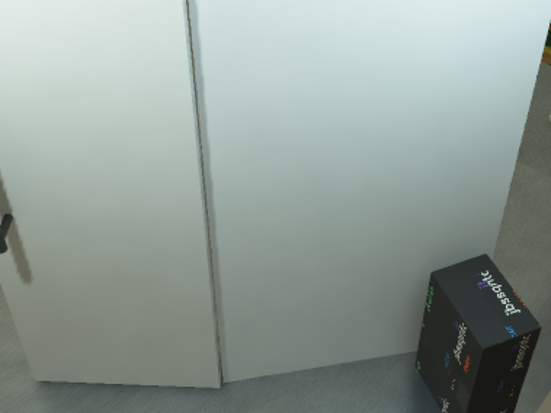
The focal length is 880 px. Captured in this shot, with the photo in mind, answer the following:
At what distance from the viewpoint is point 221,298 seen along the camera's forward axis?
88.5 cm

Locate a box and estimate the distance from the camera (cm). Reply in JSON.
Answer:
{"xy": [474, 345], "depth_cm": 83.3}

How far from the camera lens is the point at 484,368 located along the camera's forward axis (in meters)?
0.845

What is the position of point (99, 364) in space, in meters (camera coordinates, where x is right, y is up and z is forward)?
(-0.188, -0.169, 0.963)

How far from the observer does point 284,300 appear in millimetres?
905

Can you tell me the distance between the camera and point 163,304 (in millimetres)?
881

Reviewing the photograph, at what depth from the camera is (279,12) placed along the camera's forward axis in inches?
25.77

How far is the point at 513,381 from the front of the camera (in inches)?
35.04

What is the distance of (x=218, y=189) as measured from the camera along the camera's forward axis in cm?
77.6

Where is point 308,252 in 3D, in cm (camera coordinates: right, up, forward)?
(3.3, -4.4, 85.8)

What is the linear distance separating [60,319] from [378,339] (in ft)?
1.125

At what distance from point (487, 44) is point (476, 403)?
1.238 ft

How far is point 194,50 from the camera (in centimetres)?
66.6

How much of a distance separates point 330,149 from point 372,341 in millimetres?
304
